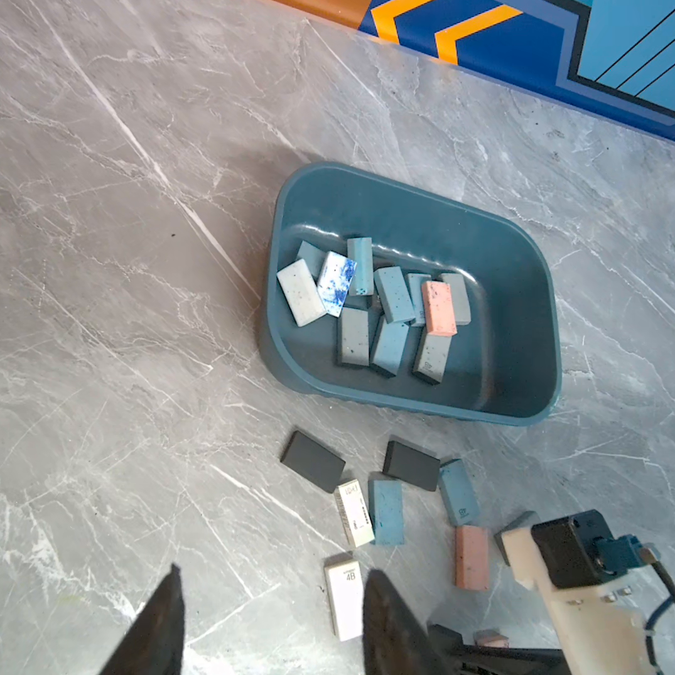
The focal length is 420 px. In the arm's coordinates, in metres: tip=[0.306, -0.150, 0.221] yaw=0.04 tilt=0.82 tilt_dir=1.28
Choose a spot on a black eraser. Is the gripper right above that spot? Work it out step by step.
Black eraser: at (309, 458)
Spot straight below the gripper: (177, 528)
Error right in the image ~ 0.092 m
Error up in the image ~ 0.043 m
Image right, in the arm's axes = (cos(yaw), sin(yaw)) = (cos(0.04), sin(0.04)) = (0.999, 0.040)
Image up, in the arm's axes = (-sin(yaw), cos(yaw)) = (-0.040, 0.999)
Move = error right * image right + error up * image up = 0.092 * (0.999, 0.040) + 0.043 * (-0.040, 0.999) = (0.090, 0.047) m
New position = tip + move = (0.306, -0.150) + (0.090, 0.047) = (0.396, -0.103) m
Length of the move = sqrt(0.090**2 + 0.047**2) = 0.102 m
Lined up (within 0.02 m)? 0.102 >= 0.02, so no
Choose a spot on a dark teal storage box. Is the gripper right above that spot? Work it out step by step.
Dark teal storage box: at (435, 235)
Spot straight below the gripper: (177, 528)
Error right in the image ~ 0.204 m
Error up in the image ~ 0.222 m
Image right, in the arm's axes = (cos(yaw), sin(yaw)) = (cos(0.04), sin(0.04)) = (0.999, 0.040)
Image up, in the arm's axes = (-sin(yaw), cos(yaw)) = (-0.040, 0.999)
Move = error right * image right + error up * image up = 0.204 * (0.999, 0.040) + 0.222 * (-0.040, 0.999) = (0.195, 0.230) m
New position = tip + move = (0.306, -0.150) + (0.195, 0.230) = (0.501, 0.080) m
Length of the move = sqrt(0.195**2 + 0.230**2) = 0.302 m
Lined up (within 0.02 m)? 0.302 >= 0.02, so no
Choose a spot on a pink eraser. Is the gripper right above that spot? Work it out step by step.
Pink eraser: at (435, 290)
Spot straight below the gripper: (177, 528)
Error right in the image ~ 0.206 m
Error up in the image ~ 0.177 m
Image right, in the arm's axes = (cos(yaw), sin(yaw)) = (cos(0.04), sin(0.04)) = (0.999, 0.040)
Image up, in the arm's axes = (-sin(yaw), cos(yaw)) = (-0.040, 0.999)
Move = error right * image right + error up * image up = 0.206 * (0.999, 0.040) + 0.177 * (-0.040, 0.999) = (0.199, 0.185) m
New position = tip + move = (0.306, -0.150) + (0.199, 0.185) = (0.505, 0.035) m
Length of the move = sqrt(0.199**2 + 0.185**2) = 0.272 m
Lined up (within 0.02 m)? 0.272 >= 0.02, so no
